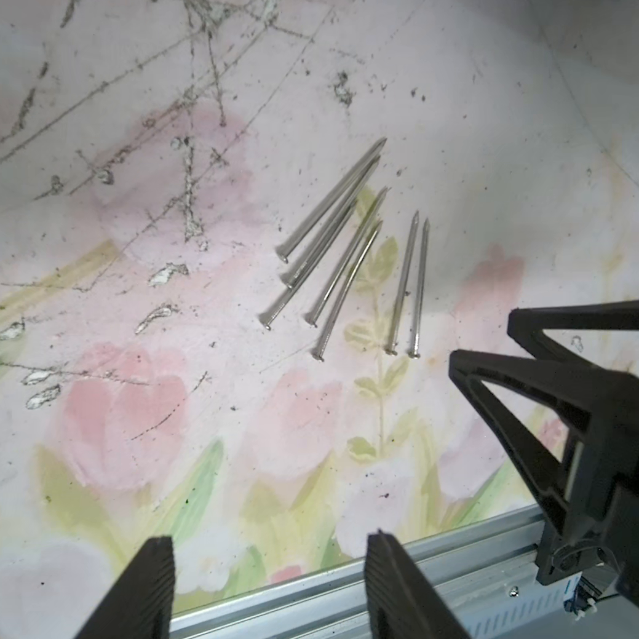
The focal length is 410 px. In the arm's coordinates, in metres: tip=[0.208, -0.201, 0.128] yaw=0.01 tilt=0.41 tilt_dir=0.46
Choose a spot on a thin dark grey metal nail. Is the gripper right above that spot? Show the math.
Thin dark grey metal nail: pixel (398, 305)
Going straight down, the gripper lands at: (181, 368)
Gap right in the picture ≈ 0.123 m
Gap up in the picture ≈ 0.018 m
Picture right, in the arm's axes = (cos(yaw), sin(yaw)) = (cos(0.01), sin(0.01)) = (1.000, 0.010)
Picture up, in the arm's axes = (-sin(yaw), cos(yaw)) = (-0.010, 1.000)
Move = gap right * picture right + gap up * picture up = 0.123 * (1.000, 0.010) + 0.018 * (-0.010, 1.000) = (0.123, 0.019) m
Goal = tip + move = (0.208, -0.201) + (0.123, 0.019) = (0.331, -0.182) m
Length of the move = sqrt(0.123^2 + 0.019^2) = 0.124 m
Lined up (within 0.02 m)? 0.124 >= 0.02, so no
